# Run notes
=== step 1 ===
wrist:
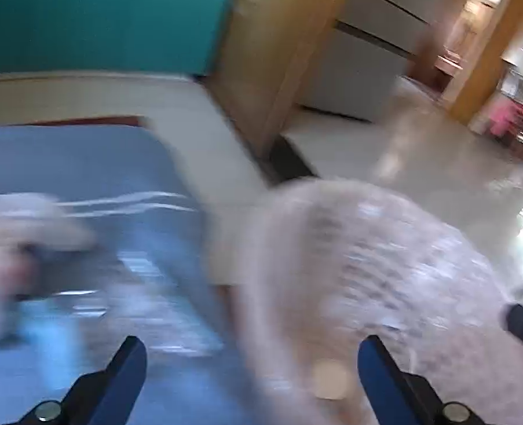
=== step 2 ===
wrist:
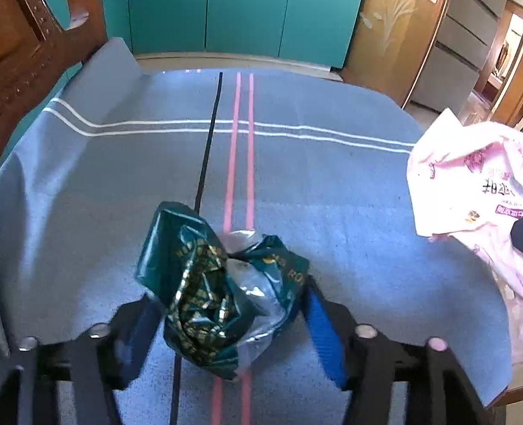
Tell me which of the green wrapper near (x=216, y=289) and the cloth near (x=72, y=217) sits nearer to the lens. the green wrapper
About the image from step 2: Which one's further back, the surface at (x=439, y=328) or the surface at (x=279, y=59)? the surface at (x=279, y=59)
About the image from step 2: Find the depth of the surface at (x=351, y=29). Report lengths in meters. 1.2 metres
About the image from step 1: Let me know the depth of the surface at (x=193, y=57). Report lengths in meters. 1.5 metres
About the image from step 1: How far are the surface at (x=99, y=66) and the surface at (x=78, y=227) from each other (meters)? 1.4 metres
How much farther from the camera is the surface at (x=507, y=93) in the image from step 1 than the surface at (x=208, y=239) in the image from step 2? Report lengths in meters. 3.0 metres
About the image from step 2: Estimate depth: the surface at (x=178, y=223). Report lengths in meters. 0.1 metres
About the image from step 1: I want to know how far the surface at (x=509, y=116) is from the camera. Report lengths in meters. 3.1 metres
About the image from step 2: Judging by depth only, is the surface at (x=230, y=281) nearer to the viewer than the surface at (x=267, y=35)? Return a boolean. true
